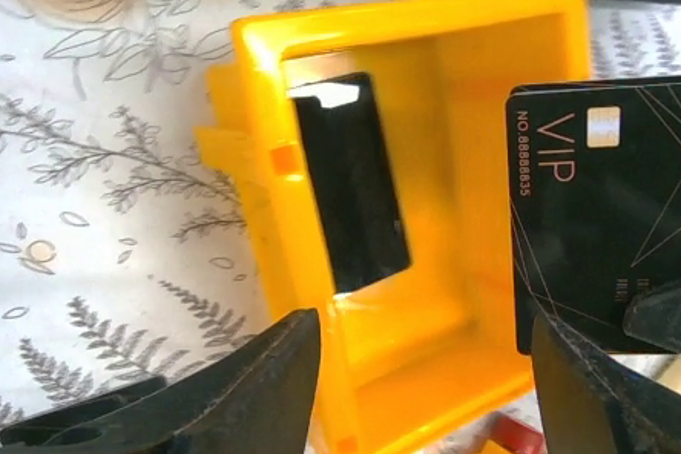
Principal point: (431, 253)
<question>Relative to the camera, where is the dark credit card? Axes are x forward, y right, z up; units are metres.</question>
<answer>(0.168, 0.048, 0.027)</answer>
